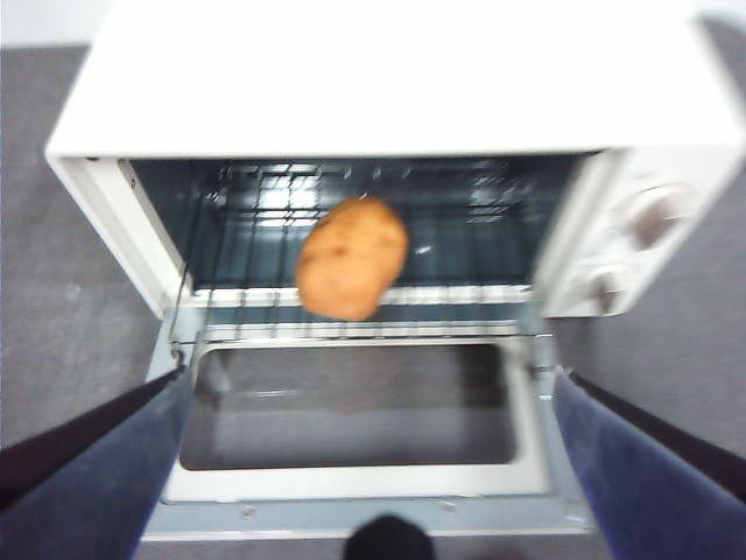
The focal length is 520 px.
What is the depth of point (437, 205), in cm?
45.8
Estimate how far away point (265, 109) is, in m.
0.28
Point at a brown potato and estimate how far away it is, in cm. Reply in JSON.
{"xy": [353, 253], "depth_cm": 31.5}
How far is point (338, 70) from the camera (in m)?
0.30
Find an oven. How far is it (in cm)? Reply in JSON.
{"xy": [307, 407], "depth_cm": 39.6}
